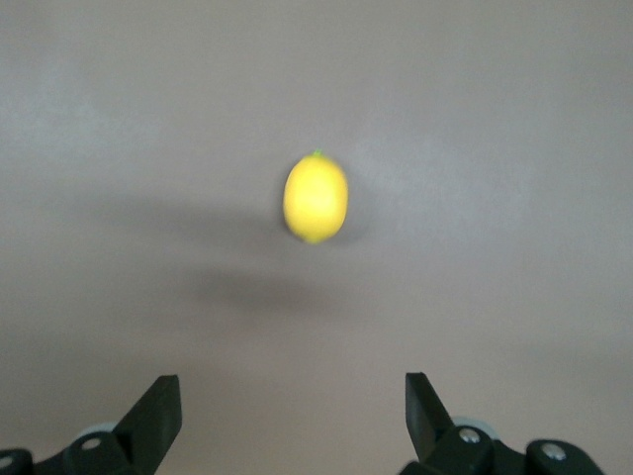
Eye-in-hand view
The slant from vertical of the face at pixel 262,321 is 90 degrees.
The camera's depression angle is 85 degrees.
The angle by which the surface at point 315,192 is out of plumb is 82 degrees.
